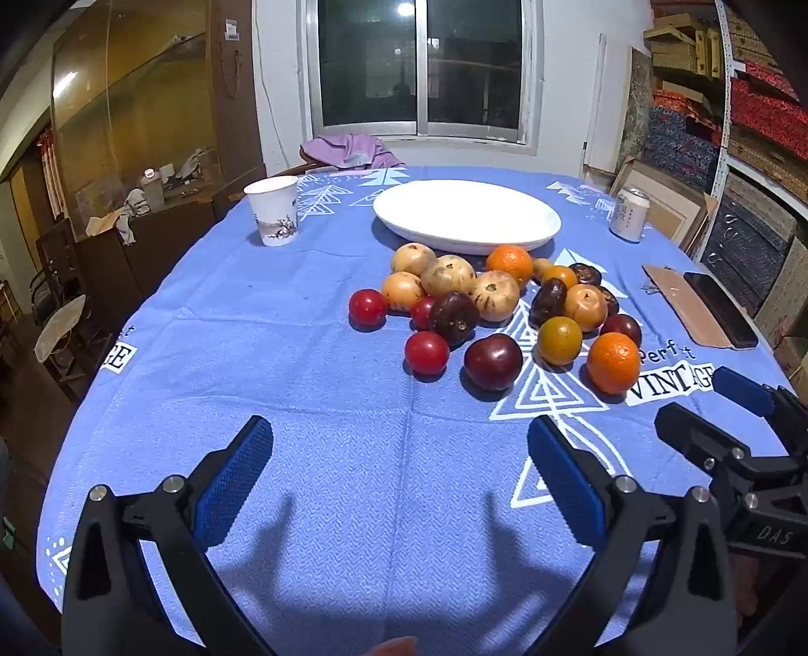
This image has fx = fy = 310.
- what's the real distance the red tomato seen at (x=424, y=349) to the tan round fruit seen at (x=495, y=294)
Use mm.
- Around 84 millimetres.
- How far is the white plate seen at (x=467, y=217) from where the picture was taken? Use mm.
- Around 425 millimetres.
- Which would the camera see as farther away: the paper cup seen at (x=273, y=197) or the tan round fruit seen at (x=495, y=294)?
- The paper cup.
- Judging by the image, how wide do you think the red tomato seen at (x=424, y=349) is? Use mm.
- Around 30 millimetres.
